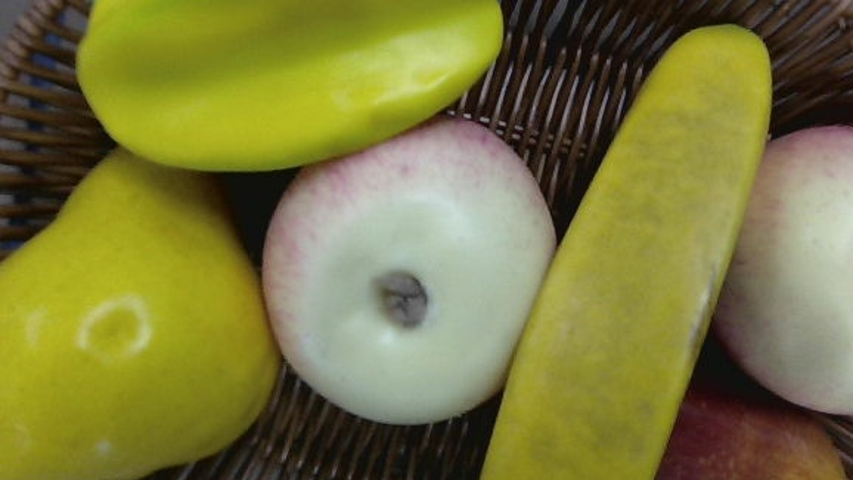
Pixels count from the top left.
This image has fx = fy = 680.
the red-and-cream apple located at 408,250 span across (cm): 7.2
